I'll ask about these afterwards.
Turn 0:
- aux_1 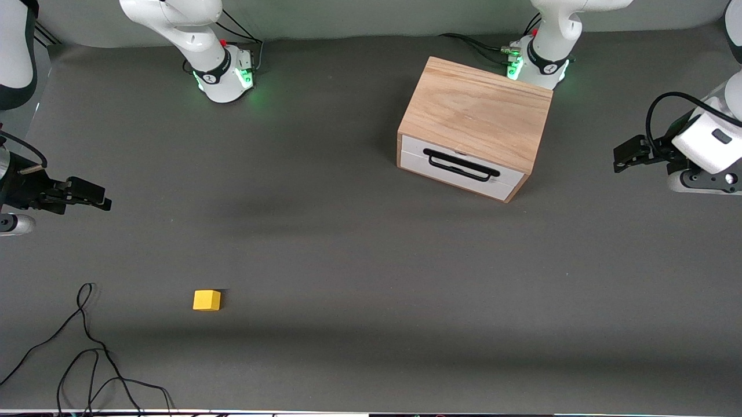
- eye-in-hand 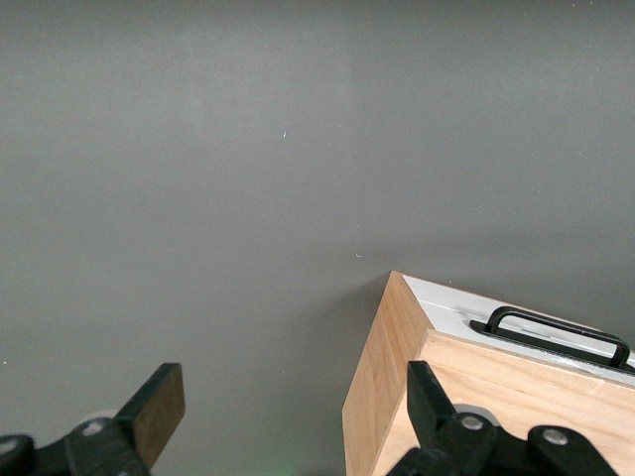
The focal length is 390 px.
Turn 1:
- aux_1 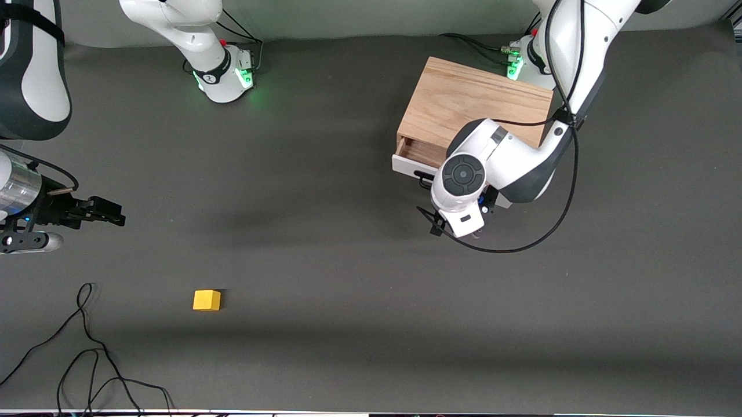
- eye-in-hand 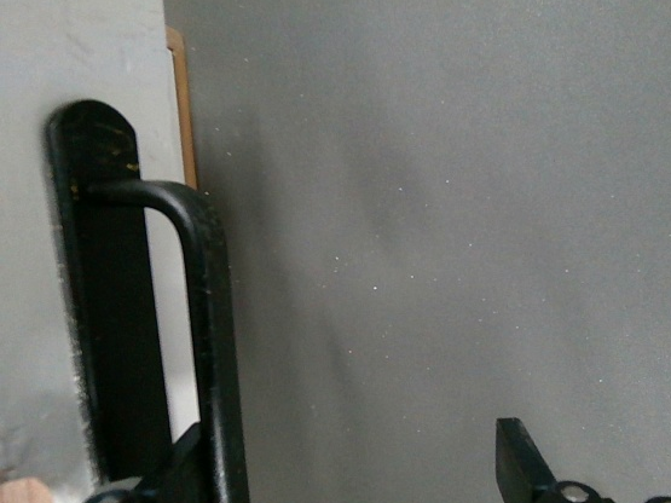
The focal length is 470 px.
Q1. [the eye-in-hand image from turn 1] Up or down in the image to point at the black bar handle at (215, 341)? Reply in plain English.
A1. Direction: up.

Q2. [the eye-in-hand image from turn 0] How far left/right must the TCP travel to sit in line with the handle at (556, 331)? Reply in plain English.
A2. 293mm right, approximately.

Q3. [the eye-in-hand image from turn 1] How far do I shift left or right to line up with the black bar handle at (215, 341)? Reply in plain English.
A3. It comes to 37mm left.

